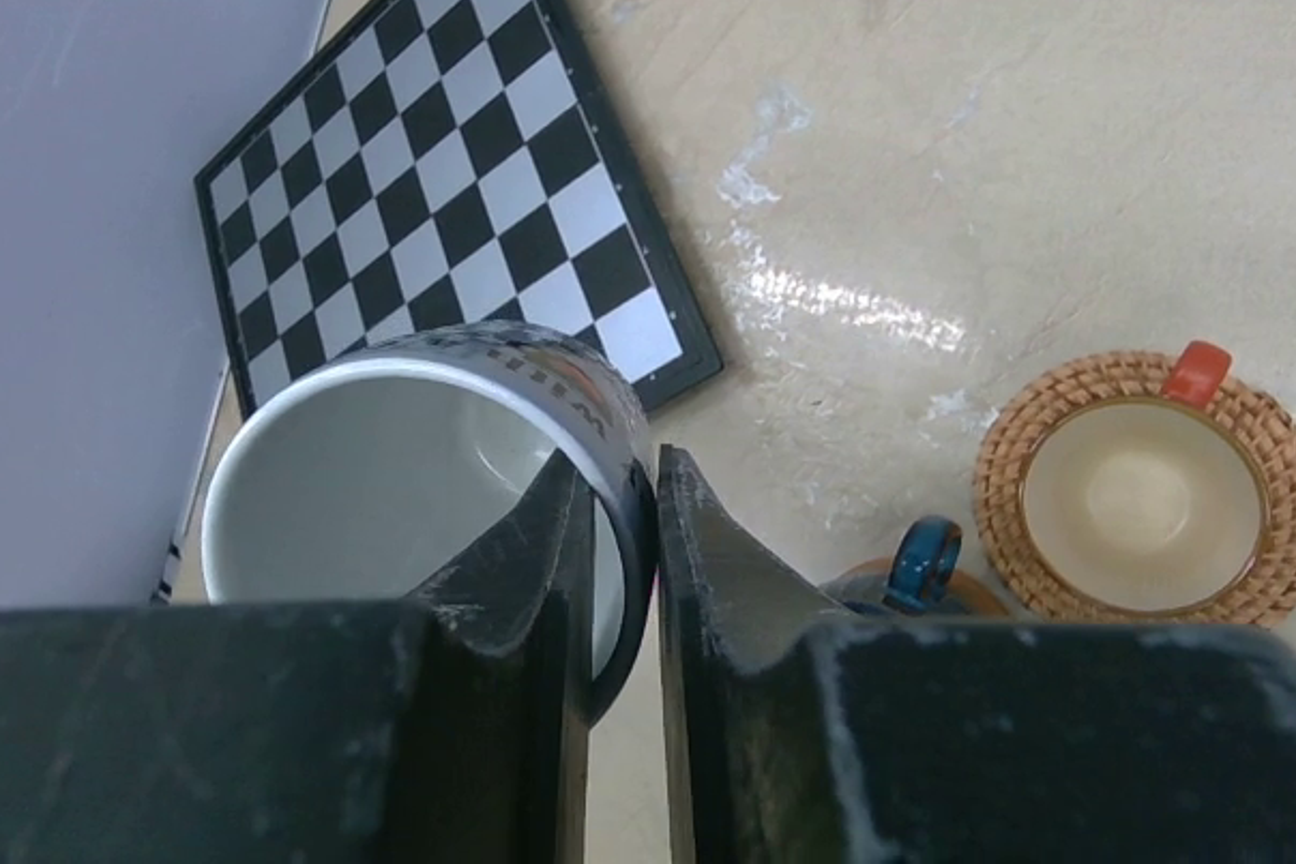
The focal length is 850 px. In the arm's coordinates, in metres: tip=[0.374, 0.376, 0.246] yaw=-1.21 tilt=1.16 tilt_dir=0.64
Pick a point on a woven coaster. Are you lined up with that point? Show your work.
Woven coaster: pixel (1269, 590)
Going straight down, the gripper lands at: (936, 501)
Offset right in the image ≈ 0.104 m
Offset up in the image ≈ -0.031 m
Image right, in the arm's axes = (cos(yaw), sin(yaw)) = (cos(-1.21), sin(-1.21)) = (0.353, -0.936)
Image up, in the arm's axes = (-sin(yaw), cos(yaw)) = (0.936, 0.353)
Move = offset right × image right + offset up × image up = 0.104 × (0.353, -0.936) + (-0.031) × (0.936, 0.353) = (0.008, -0.108) m
New position = tip + move = (0.374, 0.376) + (0.008, -0.108) = (0.382, 0.268) m
Distance to move = √(0.008² + (-0.108)²) = 0.108 m
Lined up (within 0.02 m)? 0.108 ≥ 0.02, so no
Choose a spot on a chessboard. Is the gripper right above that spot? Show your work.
Chessboard: pixel (438, 176)
Going straight down, the gripper lands at: (936, 501)
Offset right in the image ≈ -0.245 m
Offset up in the image ≈ 0.181 m
Image right, in the arm's axes = (cos(yaw), sin(yaw)) = (cos(-1.21), sin(-1.21)) = (0.353, -0.936)
Image up, in the arm's axes = (-sin(yaw), cos(yaw)) = (0.936, 0.353)
Move = offset right × image right + offset up × image up = -0.245 × (0.353, -0.936) + 0.181 × (0.936, 0.353) = (0.083, 0.293) m
New position = tip + move = (0.374, 0.376) + (0.083, 0.293) = (0.457, 0.669) m
Distance to move = √(0.083² + 0.293²) = 0.305 m
Lined up (within 0.02 m)? 0.305 ≥ 0.02, so no
